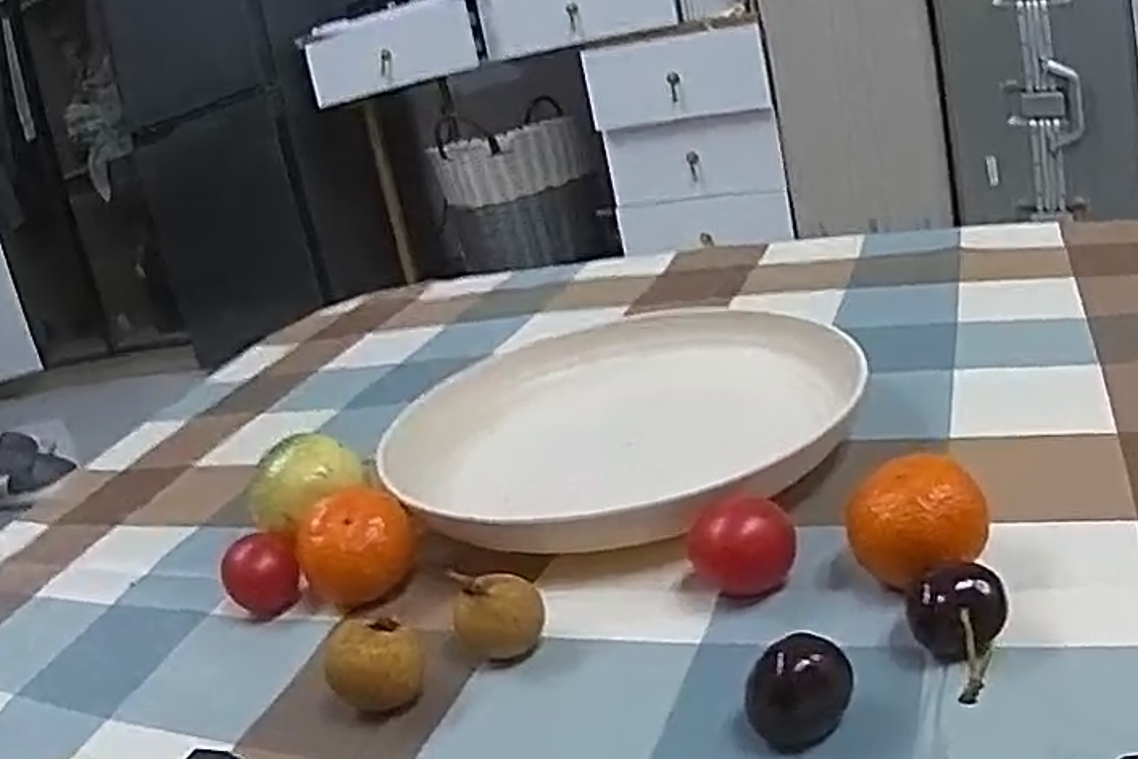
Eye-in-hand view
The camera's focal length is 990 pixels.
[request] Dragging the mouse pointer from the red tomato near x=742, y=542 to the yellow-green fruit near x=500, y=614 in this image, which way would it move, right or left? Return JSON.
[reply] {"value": "left"}
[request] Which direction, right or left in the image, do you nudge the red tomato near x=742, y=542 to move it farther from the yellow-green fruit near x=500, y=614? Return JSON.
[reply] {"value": "right"}
